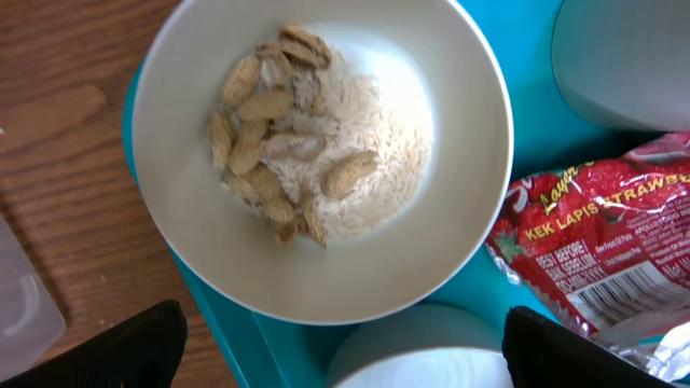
Which way is the white bowl at [348, 283] from the fingertips, left or right, and how far? Measure in centimetres. Answer in JSON. Positive means right. -> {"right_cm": 0.2}
how much do we translate the arm in the plane normal to the approach direction to target the teal tray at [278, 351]
Measure in centimetres. Answer in JSON. Positive means right and up. -> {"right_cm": -3.6, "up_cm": -8.7}
Along the approach direction, how far must the gripper still advance to reach the teal tray? Measure in centimetres. Answer in JSON. -> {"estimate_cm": 6.1}
